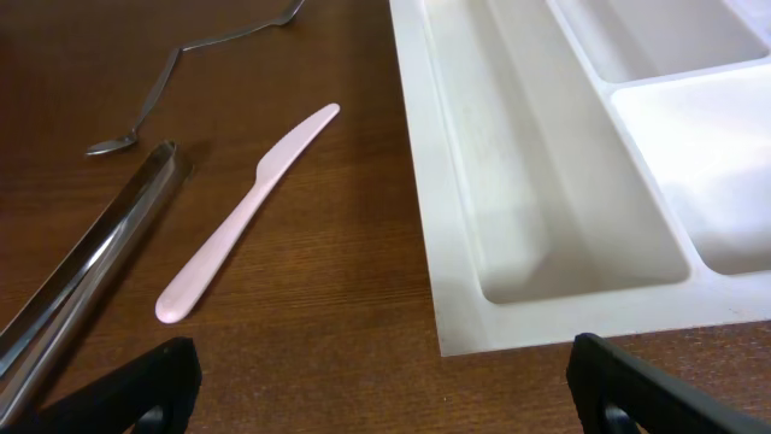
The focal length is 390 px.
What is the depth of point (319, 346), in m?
0.194
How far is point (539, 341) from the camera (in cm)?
14.1
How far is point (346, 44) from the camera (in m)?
0.320
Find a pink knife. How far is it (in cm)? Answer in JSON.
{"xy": [186, 288], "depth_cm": 21.8}
